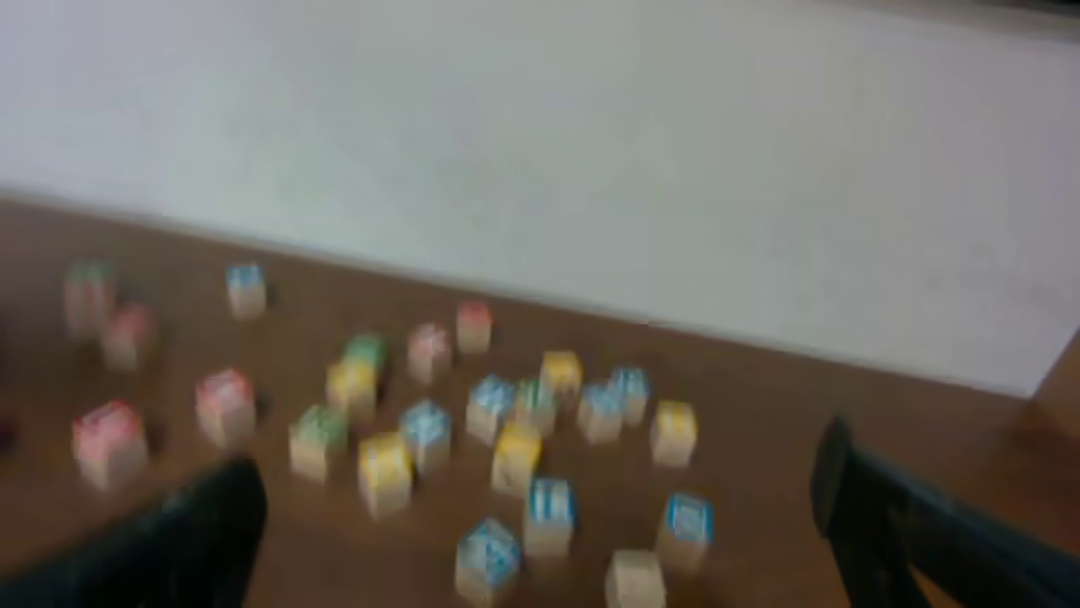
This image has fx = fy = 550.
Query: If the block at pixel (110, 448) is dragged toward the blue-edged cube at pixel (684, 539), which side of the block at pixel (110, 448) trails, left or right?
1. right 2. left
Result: 2
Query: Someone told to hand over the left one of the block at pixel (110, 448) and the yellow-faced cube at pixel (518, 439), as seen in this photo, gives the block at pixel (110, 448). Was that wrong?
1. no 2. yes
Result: 1
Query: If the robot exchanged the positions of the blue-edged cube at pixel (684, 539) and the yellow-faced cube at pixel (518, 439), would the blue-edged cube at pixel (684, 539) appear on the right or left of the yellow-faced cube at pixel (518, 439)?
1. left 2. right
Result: 1
